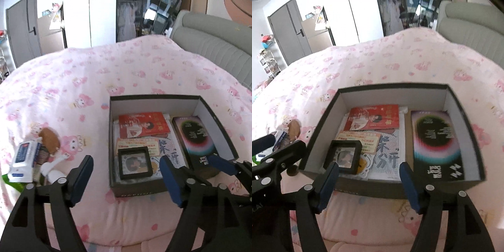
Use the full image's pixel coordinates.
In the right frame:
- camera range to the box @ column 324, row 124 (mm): 239
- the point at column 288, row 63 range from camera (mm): 1894
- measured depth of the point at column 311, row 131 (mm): 333
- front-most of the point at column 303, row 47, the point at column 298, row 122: point at column 298, row 122
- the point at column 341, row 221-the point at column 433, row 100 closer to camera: point at column 341, row 221
